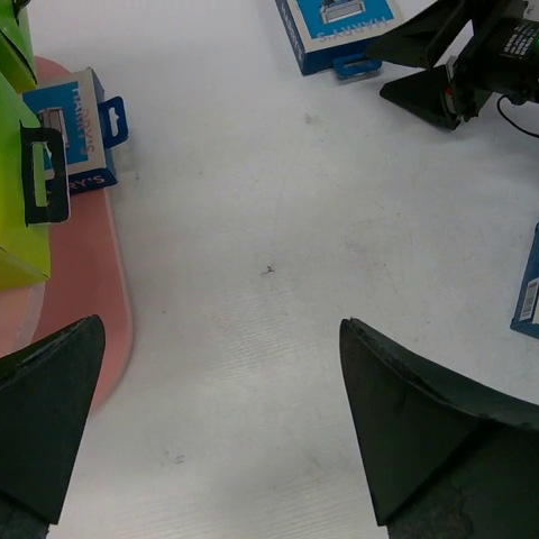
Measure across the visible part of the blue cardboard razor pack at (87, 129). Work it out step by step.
True size ≈ 11.8 cm
Edge pixels: (61, 76), (115, 184)
Size in pixels = √((115 − 61)² + (184 − 76)²) = 121 px
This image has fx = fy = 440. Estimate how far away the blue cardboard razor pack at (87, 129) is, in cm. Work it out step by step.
Depth = focal length × true size / size in pixels = 440 × 11.8 / 121 = 42.9 cm
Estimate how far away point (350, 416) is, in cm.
38.2
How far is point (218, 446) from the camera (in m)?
0.381
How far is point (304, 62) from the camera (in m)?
0.462
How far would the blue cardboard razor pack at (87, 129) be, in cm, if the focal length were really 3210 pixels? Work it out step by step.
Depth = focal length × true size / size in pixels = 3210 × 11.8 / 121 = 313.0 cm
